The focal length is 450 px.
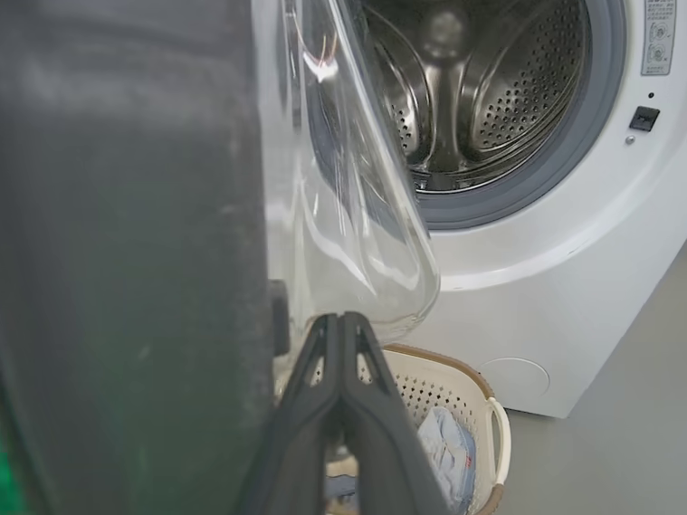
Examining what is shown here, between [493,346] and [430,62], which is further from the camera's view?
[430,62]

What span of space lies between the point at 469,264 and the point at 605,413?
367 millimetres

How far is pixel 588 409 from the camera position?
2.188 ft

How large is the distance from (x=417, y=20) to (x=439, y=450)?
613mm

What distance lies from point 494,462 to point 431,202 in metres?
0.292

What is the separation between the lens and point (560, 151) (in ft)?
1.400

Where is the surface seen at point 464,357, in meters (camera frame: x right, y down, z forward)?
(0.162, 0.134, 0.594)

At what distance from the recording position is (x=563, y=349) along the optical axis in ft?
1.809

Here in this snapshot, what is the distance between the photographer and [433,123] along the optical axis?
758 millimetres

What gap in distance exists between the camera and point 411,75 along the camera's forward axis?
28.35 inches

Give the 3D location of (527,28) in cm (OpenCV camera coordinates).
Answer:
(26.2, -32.6, 61.5)

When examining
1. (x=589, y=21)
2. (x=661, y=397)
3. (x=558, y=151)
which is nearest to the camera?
(x=589, y=21)

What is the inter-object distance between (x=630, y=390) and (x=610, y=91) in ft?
1.758

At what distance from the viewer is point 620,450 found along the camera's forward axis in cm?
61.3

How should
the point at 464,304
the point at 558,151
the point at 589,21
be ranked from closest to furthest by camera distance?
1. the point at 589,21
2. the point at 558,151
3. the point at 464,304

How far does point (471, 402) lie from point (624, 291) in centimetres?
21.8

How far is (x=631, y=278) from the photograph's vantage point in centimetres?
47.3

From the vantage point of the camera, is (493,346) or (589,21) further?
(493,346)

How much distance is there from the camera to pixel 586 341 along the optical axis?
0.537m

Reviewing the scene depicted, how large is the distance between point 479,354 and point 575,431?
20.4cm

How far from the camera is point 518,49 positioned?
2.092 ft

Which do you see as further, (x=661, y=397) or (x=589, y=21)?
(x=661, y=397)

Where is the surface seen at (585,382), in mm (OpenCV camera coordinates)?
(318, 166, 578)
